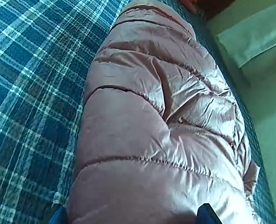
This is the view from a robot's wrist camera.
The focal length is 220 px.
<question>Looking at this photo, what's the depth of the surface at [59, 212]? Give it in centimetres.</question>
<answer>9.6cm.</answer>
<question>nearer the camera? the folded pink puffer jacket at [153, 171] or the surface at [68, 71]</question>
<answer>The folded pink puffer jacket at [153, 171].</answer>
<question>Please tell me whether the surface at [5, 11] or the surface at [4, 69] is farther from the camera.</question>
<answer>The surface at [5, 11].</answer>
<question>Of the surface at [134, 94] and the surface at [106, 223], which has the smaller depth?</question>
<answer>The surface at [106, 223].</answer>
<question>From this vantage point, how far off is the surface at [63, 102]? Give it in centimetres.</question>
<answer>19.4cm.</answer>
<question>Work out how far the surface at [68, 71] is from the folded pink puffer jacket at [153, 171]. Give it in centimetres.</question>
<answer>15.1cm.</answer>
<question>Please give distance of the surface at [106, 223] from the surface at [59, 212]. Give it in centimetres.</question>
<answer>2.4cm.</answer>
